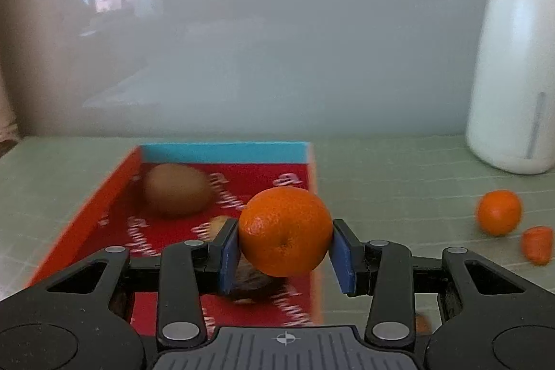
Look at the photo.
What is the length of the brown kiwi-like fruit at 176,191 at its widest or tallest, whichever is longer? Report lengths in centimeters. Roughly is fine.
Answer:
6 cm
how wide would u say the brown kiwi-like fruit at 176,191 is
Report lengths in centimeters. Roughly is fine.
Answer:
5 cm
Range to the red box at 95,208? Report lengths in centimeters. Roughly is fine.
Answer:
25 cm
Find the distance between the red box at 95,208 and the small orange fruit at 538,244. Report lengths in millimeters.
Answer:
353 mm
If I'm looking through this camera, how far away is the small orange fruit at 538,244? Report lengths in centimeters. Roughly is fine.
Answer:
23 cm
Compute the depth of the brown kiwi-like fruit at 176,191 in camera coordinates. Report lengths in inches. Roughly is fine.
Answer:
12 in
